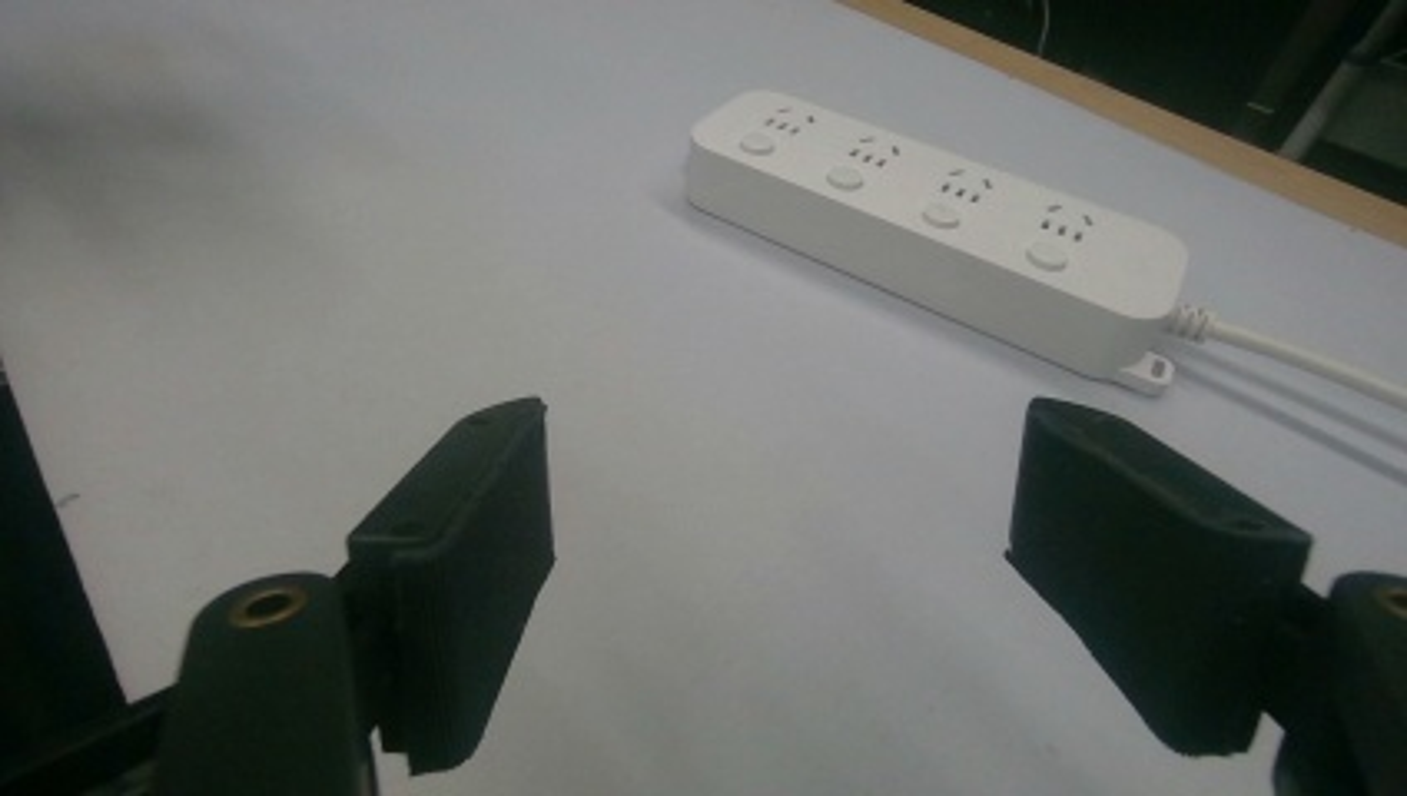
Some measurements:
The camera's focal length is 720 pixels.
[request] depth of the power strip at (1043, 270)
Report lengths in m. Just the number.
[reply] 0.260
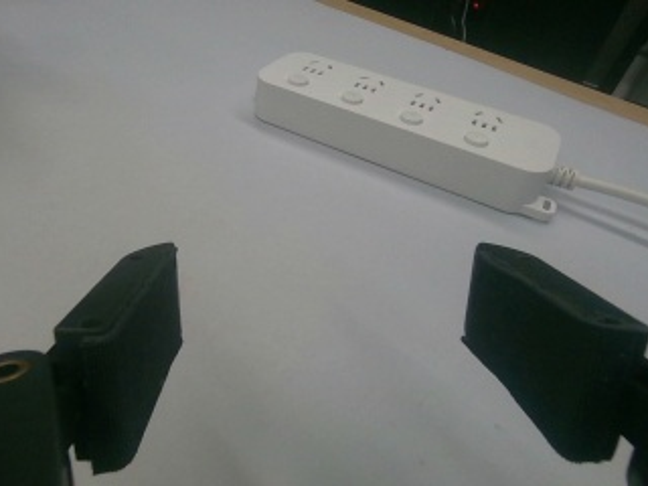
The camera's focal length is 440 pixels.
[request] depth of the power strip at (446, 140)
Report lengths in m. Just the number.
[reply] 0.263
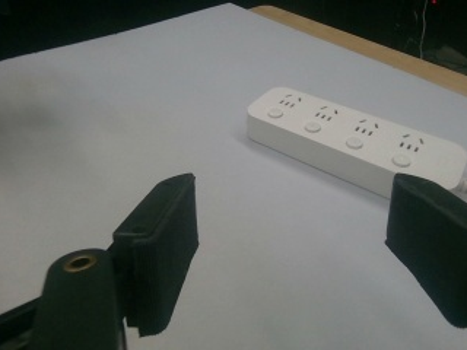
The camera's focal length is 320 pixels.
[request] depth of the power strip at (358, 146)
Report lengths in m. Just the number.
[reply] 0.275
